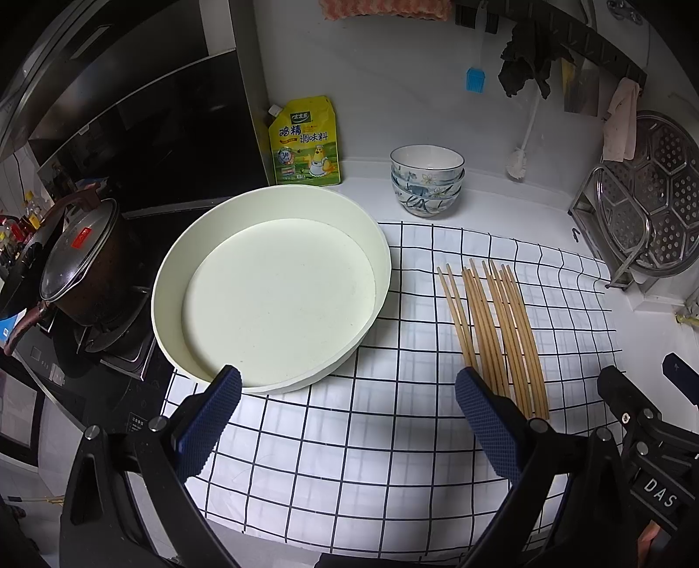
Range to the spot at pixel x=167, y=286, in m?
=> The spot at pixel x=167, y=286 sits about 0.290 m away.
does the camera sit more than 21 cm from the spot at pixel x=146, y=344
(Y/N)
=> Y.
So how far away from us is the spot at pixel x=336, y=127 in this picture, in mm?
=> Roughly 421 mm.
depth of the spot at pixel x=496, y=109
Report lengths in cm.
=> It's roughly 33.7 cm from the lens.
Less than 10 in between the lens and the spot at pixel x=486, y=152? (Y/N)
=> N.
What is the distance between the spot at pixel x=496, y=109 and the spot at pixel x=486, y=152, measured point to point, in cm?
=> The distance is about 9.4 cm.
